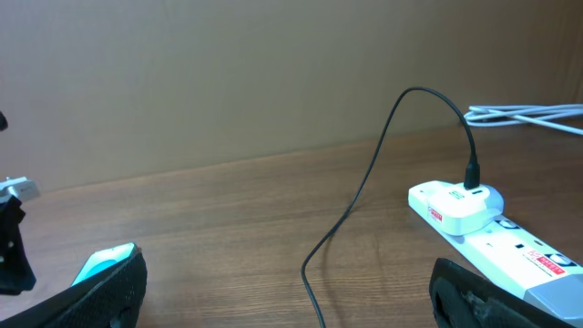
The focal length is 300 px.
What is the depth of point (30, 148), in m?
0.65
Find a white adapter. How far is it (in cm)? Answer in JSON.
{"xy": [462, 209], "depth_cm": 29.1}
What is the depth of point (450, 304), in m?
0.08
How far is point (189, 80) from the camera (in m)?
0.58
